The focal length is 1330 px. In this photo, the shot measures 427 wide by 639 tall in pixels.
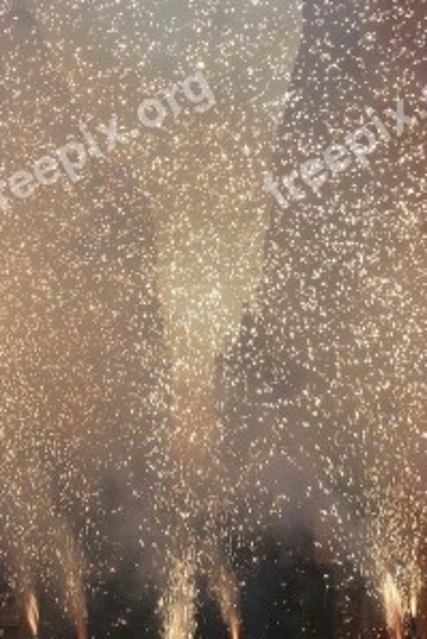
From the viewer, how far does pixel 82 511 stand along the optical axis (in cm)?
3074

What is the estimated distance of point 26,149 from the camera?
27.5 metres

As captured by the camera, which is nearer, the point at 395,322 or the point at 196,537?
the point at 395,322

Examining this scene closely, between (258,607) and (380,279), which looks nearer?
(380,279)

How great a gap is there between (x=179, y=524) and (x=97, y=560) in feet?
7.32

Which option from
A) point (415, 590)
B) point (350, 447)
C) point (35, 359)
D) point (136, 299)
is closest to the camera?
point (415, 590)

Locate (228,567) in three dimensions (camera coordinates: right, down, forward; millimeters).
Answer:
(335, 5768, 31703)

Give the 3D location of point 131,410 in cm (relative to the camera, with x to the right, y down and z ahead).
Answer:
(-216, 240, 3535)

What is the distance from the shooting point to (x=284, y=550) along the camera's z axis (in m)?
27.7

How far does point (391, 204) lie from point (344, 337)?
1.95 metres

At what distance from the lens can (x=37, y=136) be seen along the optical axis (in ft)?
105

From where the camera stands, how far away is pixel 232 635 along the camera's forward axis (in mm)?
28605

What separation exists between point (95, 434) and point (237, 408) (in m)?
3.67

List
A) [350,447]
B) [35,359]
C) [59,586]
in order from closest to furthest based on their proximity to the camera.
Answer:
[350,447], [35,359], [59,586]

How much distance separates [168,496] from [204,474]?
3.37ft

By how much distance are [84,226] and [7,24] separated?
6481mm

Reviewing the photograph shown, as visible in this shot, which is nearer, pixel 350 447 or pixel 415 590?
pixel 415 590

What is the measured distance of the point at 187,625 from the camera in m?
30.0

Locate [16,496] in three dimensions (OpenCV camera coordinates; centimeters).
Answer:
(-370, 331, 2510)

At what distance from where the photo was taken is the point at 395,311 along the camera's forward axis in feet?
51.2

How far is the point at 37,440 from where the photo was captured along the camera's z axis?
25.5 m

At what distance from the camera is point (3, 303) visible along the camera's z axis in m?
21.7

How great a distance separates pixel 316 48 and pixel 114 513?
1479 centimetres
